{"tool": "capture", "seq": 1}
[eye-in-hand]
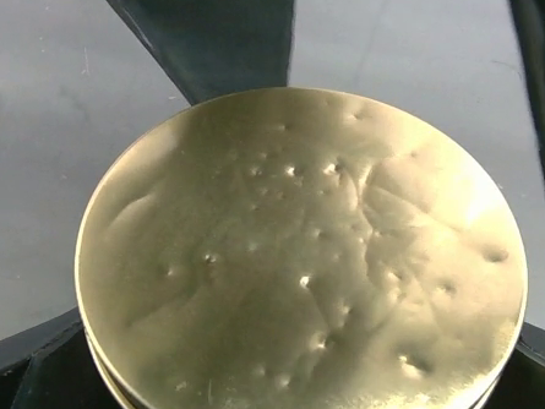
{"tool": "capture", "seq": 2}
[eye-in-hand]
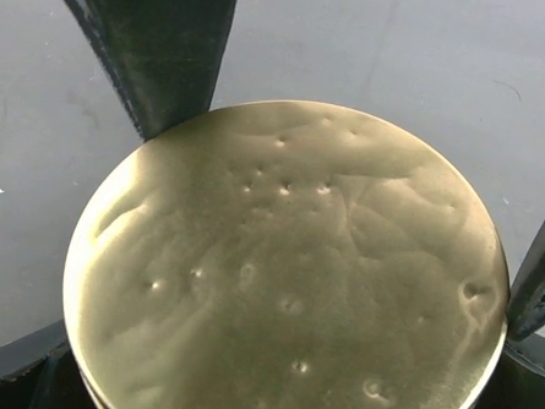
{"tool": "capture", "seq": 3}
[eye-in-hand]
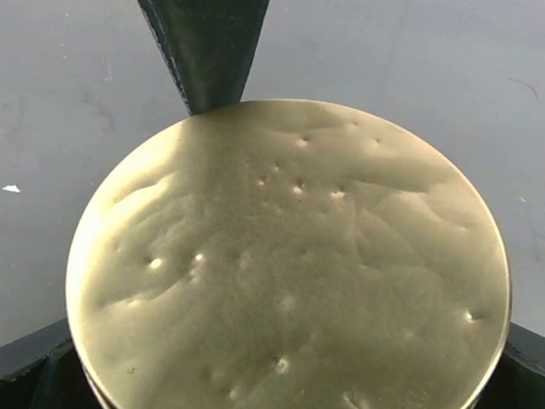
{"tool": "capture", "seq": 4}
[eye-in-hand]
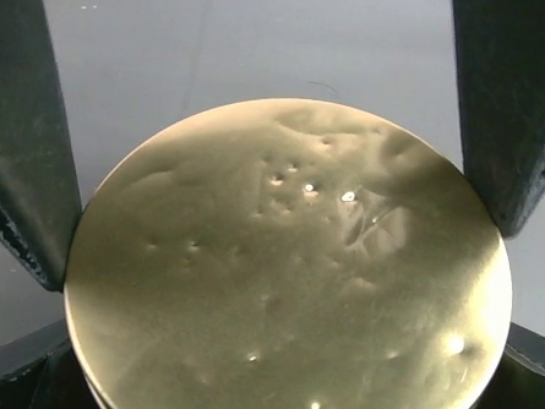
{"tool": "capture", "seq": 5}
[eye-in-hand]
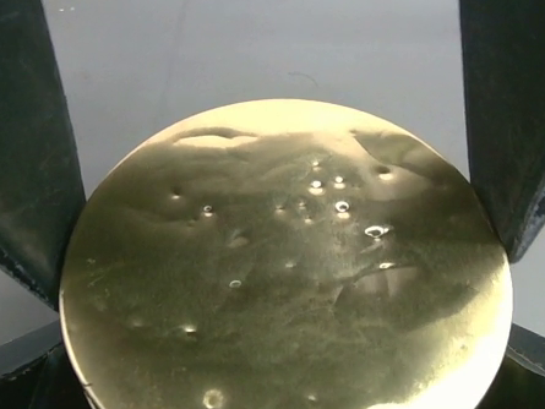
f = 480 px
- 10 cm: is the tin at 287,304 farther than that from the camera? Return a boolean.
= false
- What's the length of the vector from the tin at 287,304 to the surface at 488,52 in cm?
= 6
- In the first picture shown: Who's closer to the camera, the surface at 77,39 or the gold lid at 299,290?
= gold lid at 299,290
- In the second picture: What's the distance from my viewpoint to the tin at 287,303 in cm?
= 8
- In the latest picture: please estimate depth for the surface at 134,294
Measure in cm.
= 8
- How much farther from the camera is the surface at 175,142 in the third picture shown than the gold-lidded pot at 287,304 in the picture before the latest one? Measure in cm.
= 2
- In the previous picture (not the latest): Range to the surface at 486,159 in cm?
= 9
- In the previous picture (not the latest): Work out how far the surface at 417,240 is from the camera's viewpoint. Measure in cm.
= 9
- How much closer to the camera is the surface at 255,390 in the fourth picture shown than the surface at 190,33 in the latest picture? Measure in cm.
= 17
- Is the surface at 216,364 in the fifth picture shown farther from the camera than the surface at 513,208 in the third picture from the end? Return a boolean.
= false
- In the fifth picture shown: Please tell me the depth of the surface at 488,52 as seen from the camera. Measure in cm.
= 8
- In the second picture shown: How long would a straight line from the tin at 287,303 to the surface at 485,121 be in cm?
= 16
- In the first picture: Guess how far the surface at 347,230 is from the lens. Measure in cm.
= 9
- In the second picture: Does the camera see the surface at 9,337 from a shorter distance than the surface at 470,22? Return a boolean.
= true
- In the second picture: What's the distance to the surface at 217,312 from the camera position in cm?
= 8
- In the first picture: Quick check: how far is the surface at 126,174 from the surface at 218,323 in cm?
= 4
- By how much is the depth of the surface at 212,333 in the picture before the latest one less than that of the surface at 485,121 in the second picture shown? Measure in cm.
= 13
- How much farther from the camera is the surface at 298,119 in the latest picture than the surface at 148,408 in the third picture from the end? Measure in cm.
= 4
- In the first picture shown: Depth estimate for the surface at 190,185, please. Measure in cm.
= 9
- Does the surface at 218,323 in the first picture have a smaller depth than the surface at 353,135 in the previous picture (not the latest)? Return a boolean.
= true
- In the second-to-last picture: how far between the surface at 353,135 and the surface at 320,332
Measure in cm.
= 5
